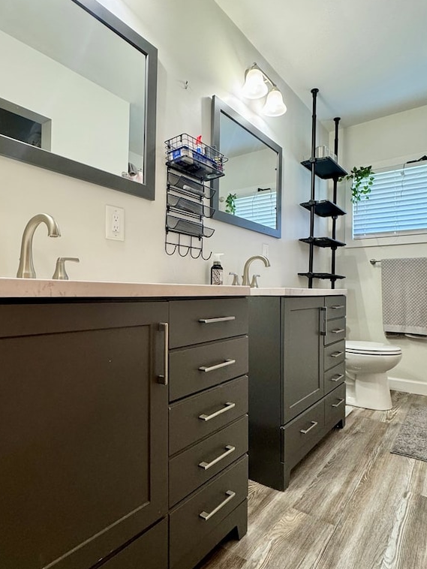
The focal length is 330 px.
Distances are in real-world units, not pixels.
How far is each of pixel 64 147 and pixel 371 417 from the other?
8.02ft

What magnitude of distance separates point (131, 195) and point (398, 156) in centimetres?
269

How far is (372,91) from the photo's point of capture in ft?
8.75

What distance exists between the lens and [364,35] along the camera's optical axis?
82.7 inches

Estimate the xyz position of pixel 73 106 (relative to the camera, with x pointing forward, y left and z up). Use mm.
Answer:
(1212, 495, 632)

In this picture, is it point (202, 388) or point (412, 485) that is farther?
point (412, 485)

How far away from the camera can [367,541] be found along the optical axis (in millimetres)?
1153

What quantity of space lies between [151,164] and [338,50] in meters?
1.70

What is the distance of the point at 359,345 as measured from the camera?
2.46 m

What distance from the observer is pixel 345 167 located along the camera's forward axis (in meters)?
3.26

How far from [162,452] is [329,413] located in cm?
137

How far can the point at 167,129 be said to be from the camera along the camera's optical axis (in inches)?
60.1

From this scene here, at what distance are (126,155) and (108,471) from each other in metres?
1.13

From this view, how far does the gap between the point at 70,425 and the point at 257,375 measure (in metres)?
0.97

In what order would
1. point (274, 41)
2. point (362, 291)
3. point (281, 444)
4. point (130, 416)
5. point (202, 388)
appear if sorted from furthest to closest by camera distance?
point (362, 291) > point (274, 41) > point (281, 444) > point (202, 388) > point (130, 416)

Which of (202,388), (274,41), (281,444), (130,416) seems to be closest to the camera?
(130,416)

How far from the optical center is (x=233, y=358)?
43.6 inches

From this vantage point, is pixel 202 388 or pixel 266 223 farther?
pixel 266 223

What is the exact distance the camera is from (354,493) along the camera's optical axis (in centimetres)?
144

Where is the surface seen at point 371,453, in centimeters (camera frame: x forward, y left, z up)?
(180, -88, -94)

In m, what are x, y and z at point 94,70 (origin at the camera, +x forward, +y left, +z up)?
(1.28, 0.44, 0.80)

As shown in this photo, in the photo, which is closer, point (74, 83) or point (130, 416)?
point (130, 416)

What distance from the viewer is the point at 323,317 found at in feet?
5.88
